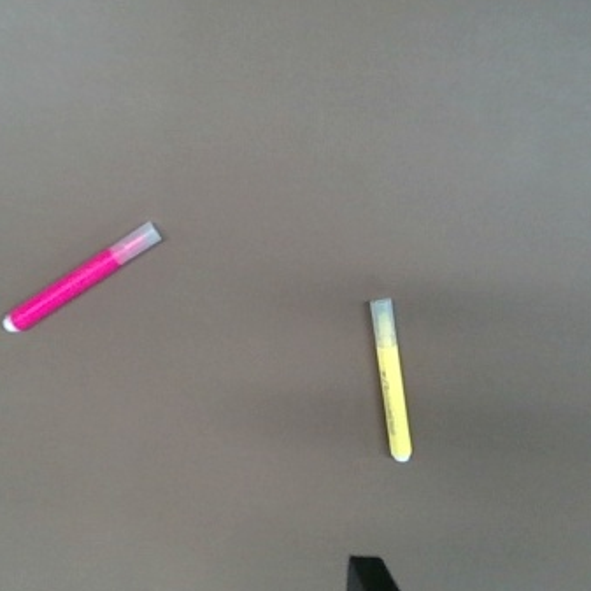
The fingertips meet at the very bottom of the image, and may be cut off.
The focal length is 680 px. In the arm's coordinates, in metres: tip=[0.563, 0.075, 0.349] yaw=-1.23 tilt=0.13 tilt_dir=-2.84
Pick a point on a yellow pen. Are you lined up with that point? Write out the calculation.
Yellow pen: pixel (379, 307)
Where the gripper would land: (182, 286)
Offset right in the image ≈ 0.148 m
Offset up in the image ≈ -0.016 m
Image right, in the arm's axes = (cos(yaw), sin(yaw)) = (cos(-1.23), sin(-1.23)) = (0.334, -0.942)
Image up, in the arm's axes = (-sin(yaw), cos(yaw)) = (0.942, 0.334)
Move = offset right × image right + offset up × image up = 0.148 × (0.334, -0.942) + (-0.016) × (0.942, 0.334) = (0.034, -0.145) m
New position = tip + move = (0.563, 0.075) + (0.034, -0.145) = (0.597, -0.070) m
Length of the move = √(0.034² + (-0.145)²) = 0.149 m
Lined up (within 0.02 m)? 0.149 ≥ 0.02, so no
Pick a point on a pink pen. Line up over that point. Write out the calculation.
Pink pen: pixel (99, 267)
Where the gripper would land: (182, 286)
Offset right in the image ≈ -0.060 m
Offset up in the image ≈ 0.017 m
Image right, in the arm's axes = (cos(yaw), sin(yaw)) = (cos(-1.23), sin(-1.23)) = (0.334, -0.942)
Image up, in the arm's axes = (-sin(yaw), cos(yaw)) = (0.942, 0.334)
Move = offset right × image right + offset up × image up = -0.060 × (0.334, -0.942) + 0.017 × (0.942, 0.334) = (-0.004, 0.062) m
New position = tip + move = (0.563, 0.075) + (-0.004, 0.062) = (0.559, 0.137) m
Length of the move = √((-0.004)² + 0.062²) = 0.062 m
Lined up before the move (within 0.02 m)? 0.062 ≥ 0.02, so no
